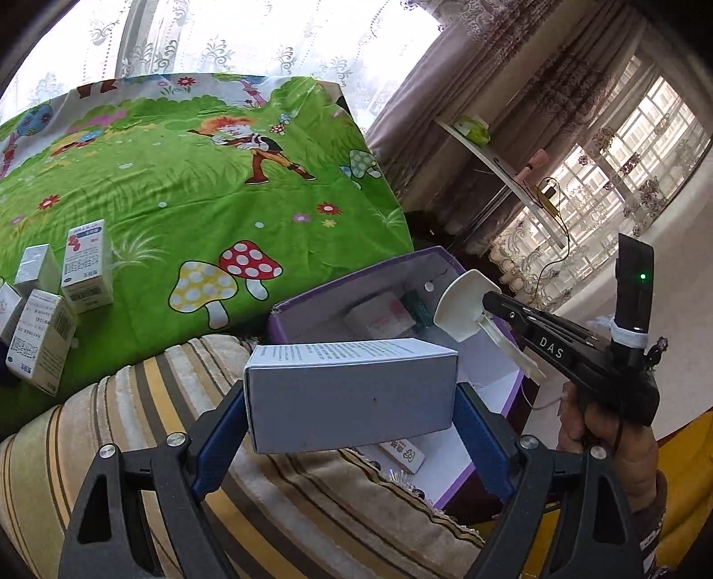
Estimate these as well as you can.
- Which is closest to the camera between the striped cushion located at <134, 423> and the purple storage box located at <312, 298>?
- The striped cushion
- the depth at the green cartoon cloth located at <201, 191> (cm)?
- Approx. 27.3 centimetres
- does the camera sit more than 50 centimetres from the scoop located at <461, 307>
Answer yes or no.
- No
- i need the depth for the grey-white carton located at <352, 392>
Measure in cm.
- Approx. 9.2 centimetres
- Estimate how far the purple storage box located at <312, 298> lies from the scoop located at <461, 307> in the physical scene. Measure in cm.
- Approx. 14.0 centimetres
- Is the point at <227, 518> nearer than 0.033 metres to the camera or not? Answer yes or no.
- No
